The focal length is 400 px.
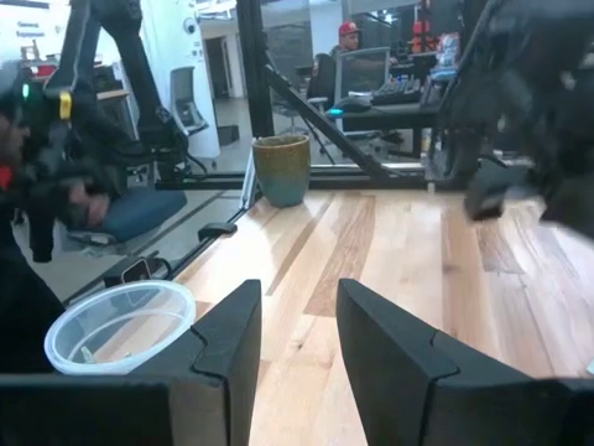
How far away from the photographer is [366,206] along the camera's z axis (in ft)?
2.252

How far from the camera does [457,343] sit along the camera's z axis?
0.227 ft

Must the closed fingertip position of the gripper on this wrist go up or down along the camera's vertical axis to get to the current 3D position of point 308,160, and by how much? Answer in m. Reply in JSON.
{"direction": "up", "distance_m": 0.128}

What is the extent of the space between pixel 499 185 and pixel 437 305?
0.148 meters

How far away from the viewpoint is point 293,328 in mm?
396

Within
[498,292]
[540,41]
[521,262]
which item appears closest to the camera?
[540,41]

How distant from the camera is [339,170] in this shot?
2.699 feet

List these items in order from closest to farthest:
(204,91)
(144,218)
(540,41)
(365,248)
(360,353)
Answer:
(360,353)
(540,41)
(365,248)
(144,218)
(204,91)

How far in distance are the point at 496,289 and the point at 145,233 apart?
1.566 metres

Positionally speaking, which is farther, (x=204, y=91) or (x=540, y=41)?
(x=204, y=91)

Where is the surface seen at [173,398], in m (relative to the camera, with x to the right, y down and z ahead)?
(-0.012, 0.017, 0.037)

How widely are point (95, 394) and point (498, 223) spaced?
621 mm

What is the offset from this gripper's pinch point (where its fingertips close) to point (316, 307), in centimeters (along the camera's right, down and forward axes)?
(1.9, 7.0, 31.8)

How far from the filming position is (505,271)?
46.2 cm

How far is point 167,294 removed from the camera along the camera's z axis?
318 millimetres

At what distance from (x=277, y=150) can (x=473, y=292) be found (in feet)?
1.221

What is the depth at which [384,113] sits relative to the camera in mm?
1232

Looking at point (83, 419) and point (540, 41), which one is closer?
point (83, 419)

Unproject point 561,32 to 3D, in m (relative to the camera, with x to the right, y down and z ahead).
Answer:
(0.192, -0.139, 0.310)

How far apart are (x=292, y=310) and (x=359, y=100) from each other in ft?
3.497

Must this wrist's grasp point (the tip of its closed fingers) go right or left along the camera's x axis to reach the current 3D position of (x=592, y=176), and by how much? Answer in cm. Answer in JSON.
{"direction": "right", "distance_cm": 21.5}

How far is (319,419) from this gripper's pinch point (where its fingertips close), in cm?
22.4

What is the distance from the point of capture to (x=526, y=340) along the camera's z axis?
1.178 ft

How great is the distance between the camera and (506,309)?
40.1 cm

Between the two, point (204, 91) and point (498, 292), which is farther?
point (204, 91)

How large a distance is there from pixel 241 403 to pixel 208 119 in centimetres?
456.3

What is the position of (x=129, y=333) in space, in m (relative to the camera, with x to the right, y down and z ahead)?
(-0.140, 0.092, 0.322)
